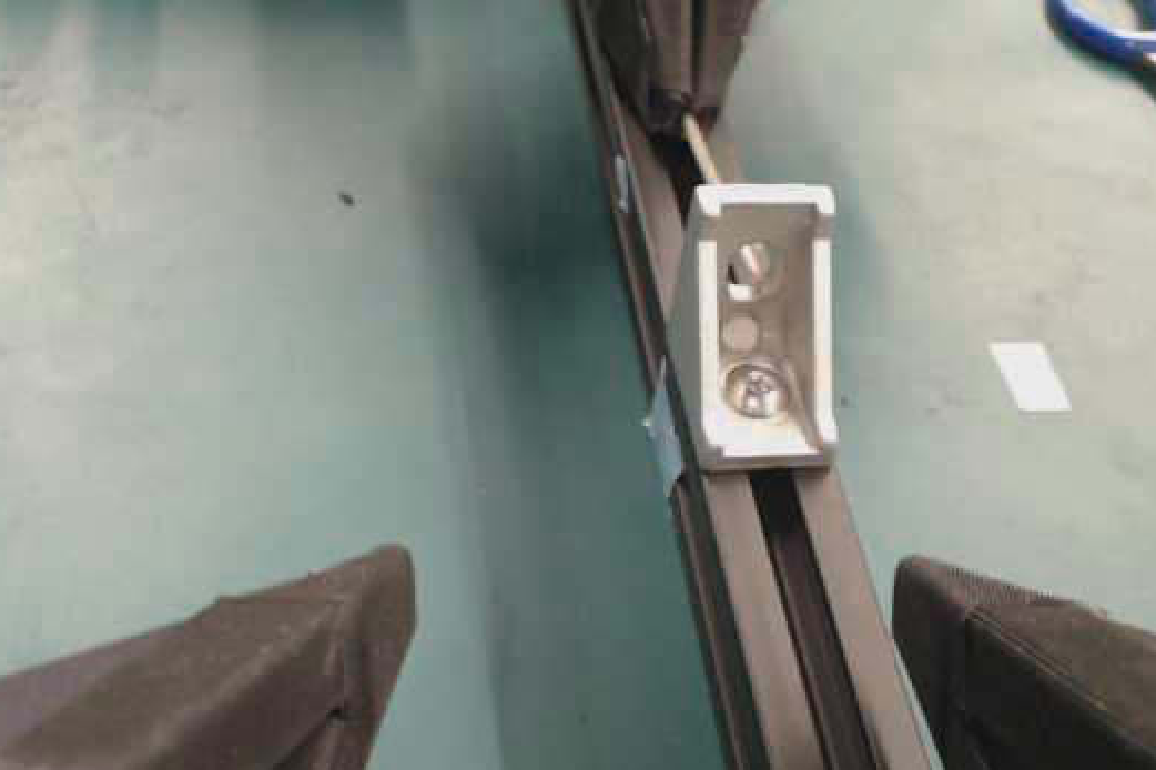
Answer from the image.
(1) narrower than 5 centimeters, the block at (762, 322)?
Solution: Yes
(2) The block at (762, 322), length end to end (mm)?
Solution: Roughly 37 millimeters
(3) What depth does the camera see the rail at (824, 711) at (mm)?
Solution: Roughly 173 millimeters
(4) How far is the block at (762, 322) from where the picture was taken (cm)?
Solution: Roughly 20 centimeters
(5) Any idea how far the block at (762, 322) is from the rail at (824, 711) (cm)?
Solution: Roughly 6 centimeters
